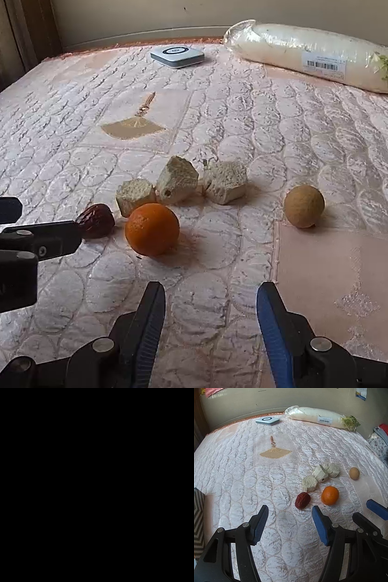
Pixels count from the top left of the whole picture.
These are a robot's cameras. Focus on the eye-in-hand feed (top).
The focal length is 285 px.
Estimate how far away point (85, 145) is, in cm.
26.5
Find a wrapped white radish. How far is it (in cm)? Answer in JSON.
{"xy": [332, 57], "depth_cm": 29.6}
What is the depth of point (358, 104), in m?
0.290
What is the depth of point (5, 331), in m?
0.139
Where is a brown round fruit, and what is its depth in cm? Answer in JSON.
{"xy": [302, 206], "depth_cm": 16.7}
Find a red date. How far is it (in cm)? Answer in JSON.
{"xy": [97, 220], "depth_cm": 17.8}
